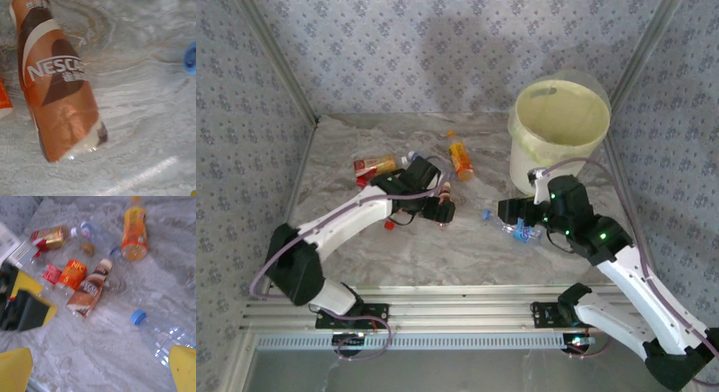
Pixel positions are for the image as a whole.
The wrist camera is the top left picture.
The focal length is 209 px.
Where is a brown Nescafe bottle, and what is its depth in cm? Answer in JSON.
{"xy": [56, 86], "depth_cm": 15.1}
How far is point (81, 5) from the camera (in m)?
0.210
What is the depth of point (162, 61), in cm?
23.0
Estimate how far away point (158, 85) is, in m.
0.231
